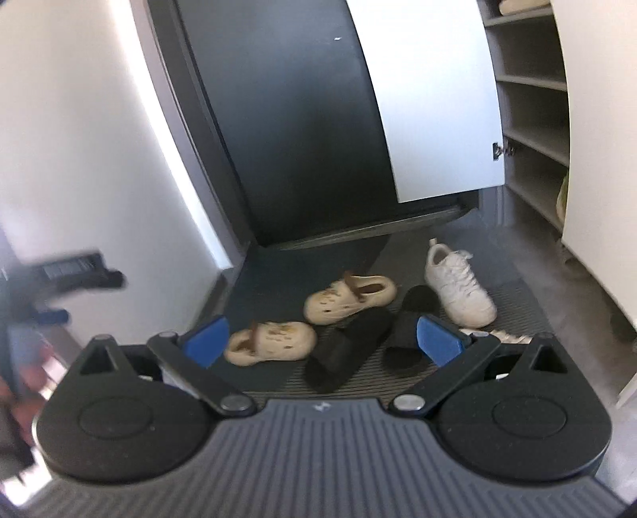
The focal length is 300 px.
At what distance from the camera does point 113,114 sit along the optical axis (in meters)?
0.641

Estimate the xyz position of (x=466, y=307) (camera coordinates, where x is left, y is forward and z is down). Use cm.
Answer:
(-34.3, 65.6, 13.9)

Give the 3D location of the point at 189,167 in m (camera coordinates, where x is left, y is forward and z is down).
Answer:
(0.469, 0.918, -0.283)

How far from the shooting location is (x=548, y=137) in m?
0.613

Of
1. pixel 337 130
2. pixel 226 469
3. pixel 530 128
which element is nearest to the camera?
pixel 226 469

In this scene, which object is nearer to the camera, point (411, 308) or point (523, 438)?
point (523, 438)

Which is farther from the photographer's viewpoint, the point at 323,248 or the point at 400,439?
the point at 323,248

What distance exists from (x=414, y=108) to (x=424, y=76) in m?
0.106

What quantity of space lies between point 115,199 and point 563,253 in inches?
51.81

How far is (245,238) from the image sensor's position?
116.1 centimetres

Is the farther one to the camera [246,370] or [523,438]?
[246,370]

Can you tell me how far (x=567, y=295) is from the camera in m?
0.613

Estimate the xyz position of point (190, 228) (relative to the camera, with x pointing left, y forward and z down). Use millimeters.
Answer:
(492, 1002, -79)

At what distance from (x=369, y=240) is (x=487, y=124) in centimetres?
60.9

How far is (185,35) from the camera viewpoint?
0.827 metres

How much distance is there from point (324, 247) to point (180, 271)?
0.555m

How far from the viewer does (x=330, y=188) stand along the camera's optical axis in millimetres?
1145

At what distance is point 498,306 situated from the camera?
0.680 m

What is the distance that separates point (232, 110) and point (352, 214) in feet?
2.076

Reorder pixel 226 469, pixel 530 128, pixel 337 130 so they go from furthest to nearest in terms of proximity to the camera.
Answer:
pixel 337 130
pixel 530 128
pixel 226 469

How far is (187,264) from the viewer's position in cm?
94.6

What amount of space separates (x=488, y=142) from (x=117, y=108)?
116.8cm

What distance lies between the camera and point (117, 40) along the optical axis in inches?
23.80
